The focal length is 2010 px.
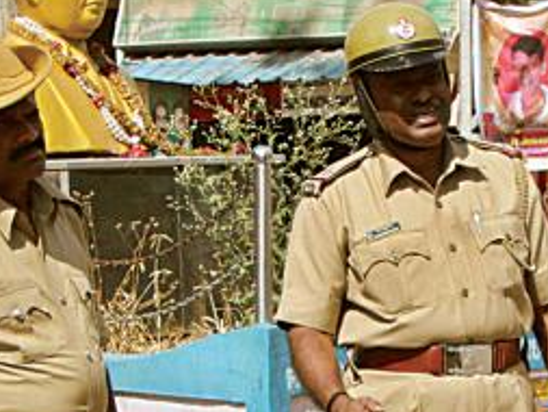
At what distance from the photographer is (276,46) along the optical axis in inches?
742

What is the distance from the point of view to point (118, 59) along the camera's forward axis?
19.7 meters

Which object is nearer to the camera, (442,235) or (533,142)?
(442,235)

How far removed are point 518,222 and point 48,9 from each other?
3664 millimetres

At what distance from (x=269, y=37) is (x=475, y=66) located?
377 centimetres

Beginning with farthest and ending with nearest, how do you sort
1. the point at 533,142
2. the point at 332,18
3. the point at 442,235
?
1. the point at 332,18
2. the point at 533,142
3. the point at 442,235

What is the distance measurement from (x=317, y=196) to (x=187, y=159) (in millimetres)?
2051

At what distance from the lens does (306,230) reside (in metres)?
5.18

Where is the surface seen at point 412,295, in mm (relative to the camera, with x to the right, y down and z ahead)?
(349, 226, 5049)

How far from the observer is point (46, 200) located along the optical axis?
201 inches

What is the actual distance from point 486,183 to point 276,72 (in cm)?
1287

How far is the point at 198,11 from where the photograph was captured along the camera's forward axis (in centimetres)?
1926

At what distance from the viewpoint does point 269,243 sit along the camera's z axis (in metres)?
6.53

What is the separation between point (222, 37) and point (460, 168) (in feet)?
45.5

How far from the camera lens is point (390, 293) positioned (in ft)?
16.6

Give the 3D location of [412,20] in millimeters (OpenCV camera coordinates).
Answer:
(351, -468, 5101)

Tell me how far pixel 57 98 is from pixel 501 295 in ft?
10.8

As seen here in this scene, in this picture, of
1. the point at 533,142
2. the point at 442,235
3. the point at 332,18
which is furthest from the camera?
the point at 332,18

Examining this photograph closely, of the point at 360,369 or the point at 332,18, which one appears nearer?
the point at 360,369

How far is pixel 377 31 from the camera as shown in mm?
5090

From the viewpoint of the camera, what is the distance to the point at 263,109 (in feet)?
28.5

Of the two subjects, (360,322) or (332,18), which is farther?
(332,18)

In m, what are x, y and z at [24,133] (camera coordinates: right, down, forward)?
(-0.60, -0.17, 4.93)
